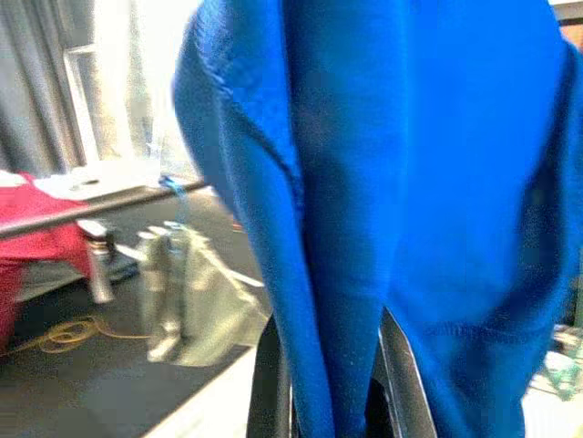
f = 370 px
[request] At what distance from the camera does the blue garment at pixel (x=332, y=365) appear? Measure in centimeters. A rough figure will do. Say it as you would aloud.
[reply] seven centimetres
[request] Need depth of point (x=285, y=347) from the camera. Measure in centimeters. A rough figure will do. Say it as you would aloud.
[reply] seven centimetres
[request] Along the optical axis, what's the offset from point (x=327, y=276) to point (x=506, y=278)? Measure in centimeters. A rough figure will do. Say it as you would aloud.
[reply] eight centimetres
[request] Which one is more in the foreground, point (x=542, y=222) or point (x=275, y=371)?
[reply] point (x=275, y=371)
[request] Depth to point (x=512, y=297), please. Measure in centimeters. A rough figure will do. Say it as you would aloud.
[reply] fourteen centimetres
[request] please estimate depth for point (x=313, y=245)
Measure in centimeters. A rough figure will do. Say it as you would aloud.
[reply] seven centimetres
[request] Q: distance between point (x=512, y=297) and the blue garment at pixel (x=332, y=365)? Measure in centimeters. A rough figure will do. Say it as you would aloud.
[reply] eleven centimetres
